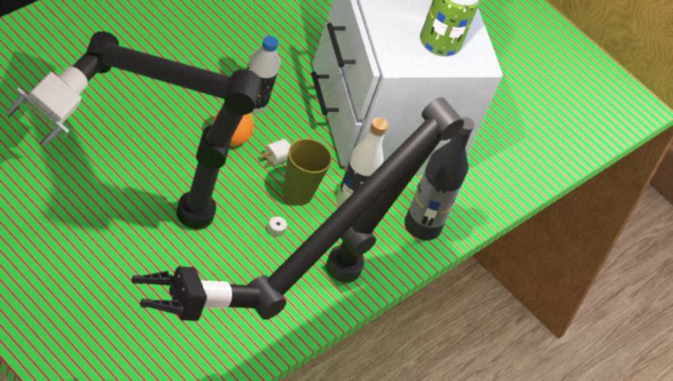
Query: Work out how far the gear near (277,226) is from the camera's viewpoint.
A) 6.30 m
B) 3.49 m
C) 1.93 m
Result: B)
Query: Between point (231,359) and point (669,86), which is at greater depth?
A) point (669,86)
B) point (231,359)
Result: A)
Query: Distance from camera to the bottle near (266,70): does it exceed 2 m?
A) Yes
B) No
Result: A)
Query: dist the charger near (276,152) to point (285,56)?
A) 0.12 m
B) 0.19 m
C) 0.30 m
Result: C)
Query: Give me the direct distance from the bottle near (266,70) to the gear near (277,226).
A) 0.68 m
B) 1.43 m
C) 0.32 m
D) 0.15 m
Result: C)
Query: How far does the charger near (276,152) lie from the point of view of this shot?
A) 13.99 m
B) 3.59 m
C) 7.09 m
D) 1.82 m
Result: B)
Query: If I'm looking through this camera, how far away is point (581,217)?
A) 8.28 m
B) 2.28 m
C) 4.34 m
D) 1.19 m
Result: C)
